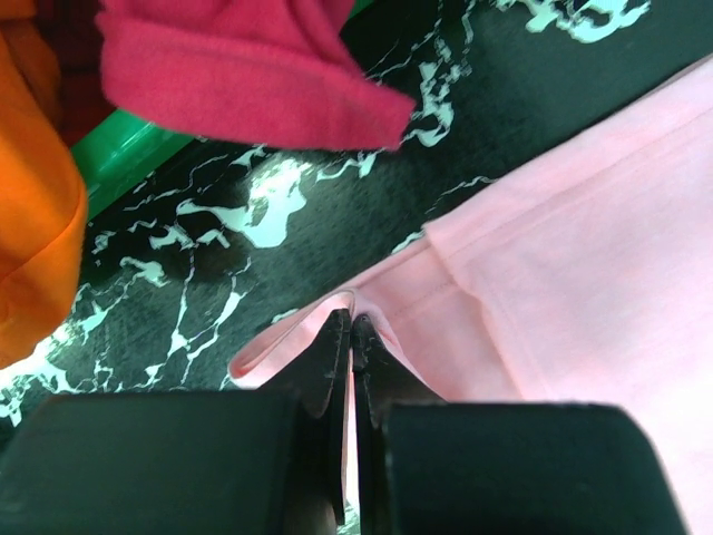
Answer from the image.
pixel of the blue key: No blue key in view
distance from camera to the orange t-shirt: 11 cm
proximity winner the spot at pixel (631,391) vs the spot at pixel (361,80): The spot at pixel (361,80)
